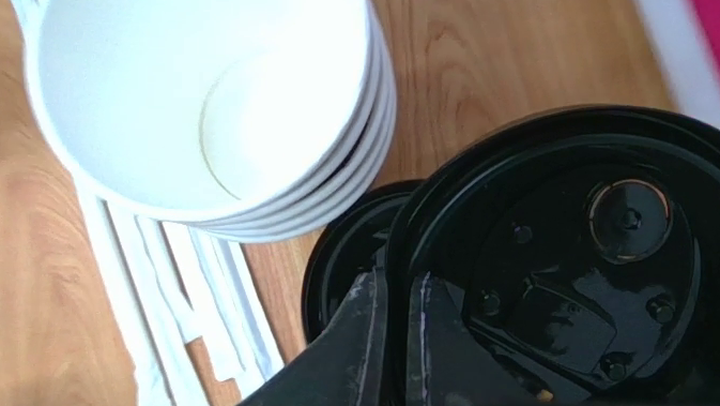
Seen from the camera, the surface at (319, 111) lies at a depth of 0.258 m.
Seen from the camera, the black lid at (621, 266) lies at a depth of 0.145 m.
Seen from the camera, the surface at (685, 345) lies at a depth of 0.143 m.
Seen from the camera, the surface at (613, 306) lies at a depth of 0.146 m.
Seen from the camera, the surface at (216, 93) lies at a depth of 0.262 m.
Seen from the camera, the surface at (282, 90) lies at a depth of 0.261 m.
